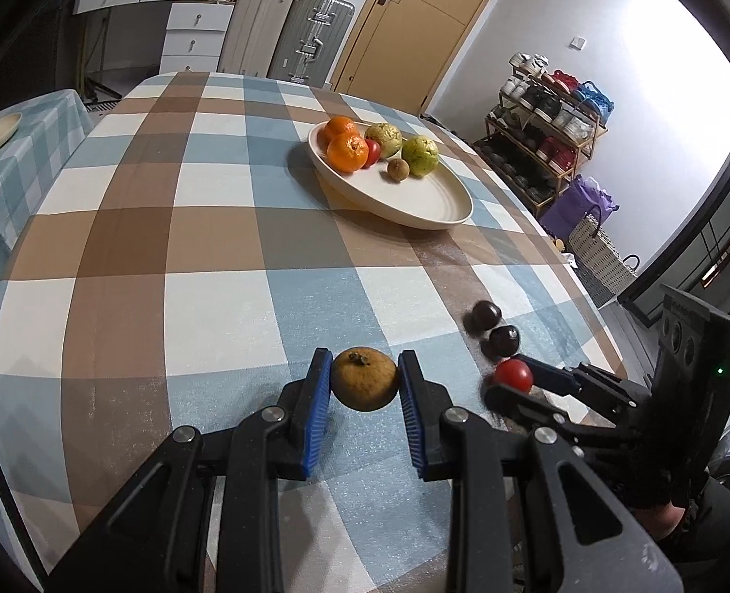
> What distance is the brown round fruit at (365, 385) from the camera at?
10.8cm.
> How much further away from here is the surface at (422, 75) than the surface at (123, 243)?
212.3cm.
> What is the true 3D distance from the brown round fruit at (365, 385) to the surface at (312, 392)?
2.5cm.
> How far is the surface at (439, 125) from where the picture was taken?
245.8cm.
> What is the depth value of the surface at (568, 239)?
116.2cm.
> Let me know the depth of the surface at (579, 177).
129.1cm.
